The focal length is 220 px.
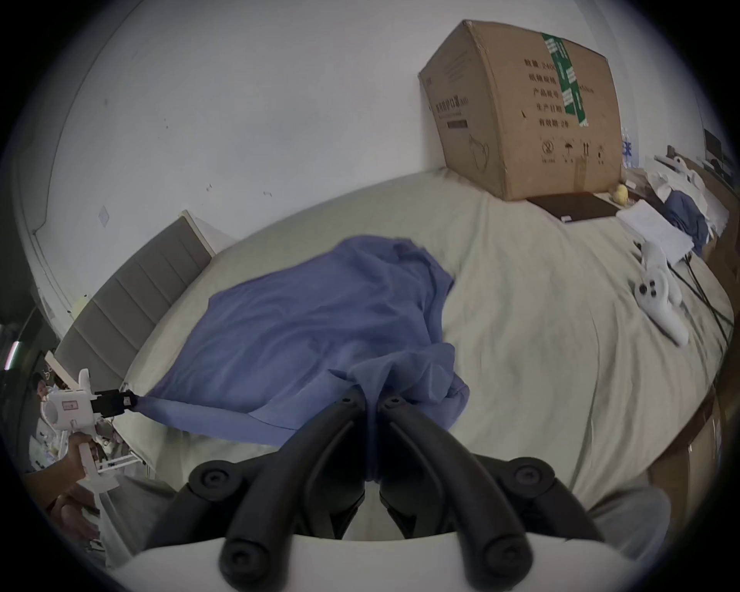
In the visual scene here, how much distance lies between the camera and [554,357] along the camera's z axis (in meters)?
0.175

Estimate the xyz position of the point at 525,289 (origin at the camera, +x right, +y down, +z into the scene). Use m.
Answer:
(0.214, -0.009, 0.253)

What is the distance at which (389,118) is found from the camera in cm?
79.2

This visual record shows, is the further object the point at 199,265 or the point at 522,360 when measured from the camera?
the point at 199,265

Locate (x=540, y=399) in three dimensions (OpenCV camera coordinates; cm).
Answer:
(16.4, 9.9, 15.4)

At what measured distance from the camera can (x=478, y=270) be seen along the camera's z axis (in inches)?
12.31

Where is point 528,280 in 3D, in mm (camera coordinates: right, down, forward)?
(229, -23, 262)

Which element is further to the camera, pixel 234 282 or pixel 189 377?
pixel 234 282

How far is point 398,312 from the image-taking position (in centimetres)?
26.6

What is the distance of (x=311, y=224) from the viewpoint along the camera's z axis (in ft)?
2.580

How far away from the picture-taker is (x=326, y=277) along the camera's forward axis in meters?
0.401

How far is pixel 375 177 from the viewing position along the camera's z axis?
98.6cm

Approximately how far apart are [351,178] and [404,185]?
328 millimetres

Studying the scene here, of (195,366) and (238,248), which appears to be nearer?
(195,366)

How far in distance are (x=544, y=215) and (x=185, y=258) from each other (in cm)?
159.3

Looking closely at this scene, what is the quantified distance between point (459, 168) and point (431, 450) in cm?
95.7

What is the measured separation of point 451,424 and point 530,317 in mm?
161

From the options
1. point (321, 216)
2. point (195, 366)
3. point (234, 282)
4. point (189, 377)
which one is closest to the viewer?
point (189, 377)

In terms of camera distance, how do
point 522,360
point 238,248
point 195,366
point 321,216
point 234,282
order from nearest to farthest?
point 522,360
point 195,366
point 234,282
point 321,216
point 238,248

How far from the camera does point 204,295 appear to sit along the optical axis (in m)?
0.667

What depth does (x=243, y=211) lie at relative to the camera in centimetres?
107.3

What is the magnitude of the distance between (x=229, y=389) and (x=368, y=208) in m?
0.647

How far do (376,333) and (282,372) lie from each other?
133 millimetres
